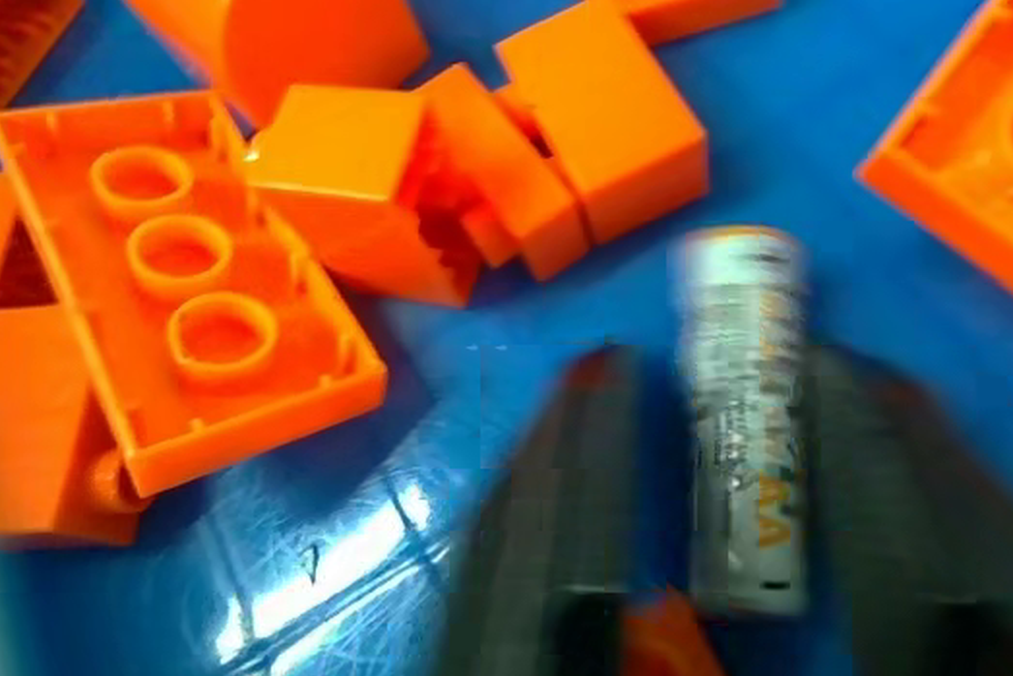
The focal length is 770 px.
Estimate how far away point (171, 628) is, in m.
0.099
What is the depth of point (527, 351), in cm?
10.9
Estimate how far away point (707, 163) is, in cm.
11.8
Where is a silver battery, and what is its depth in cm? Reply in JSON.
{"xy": [742, 411], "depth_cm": 9.4}
